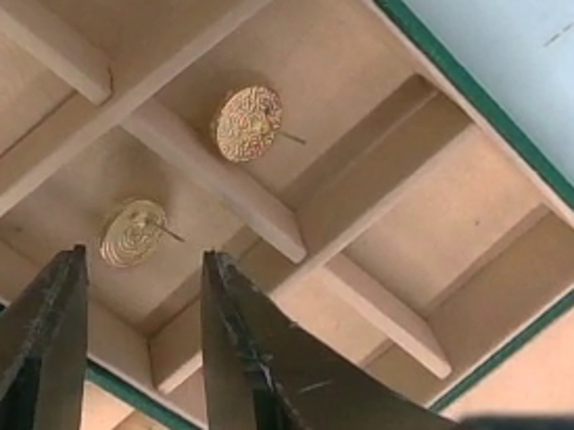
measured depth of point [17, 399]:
0.08 meters.
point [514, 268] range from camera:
0.19 meters.
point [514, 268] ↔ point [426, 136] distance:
0.05 meters.
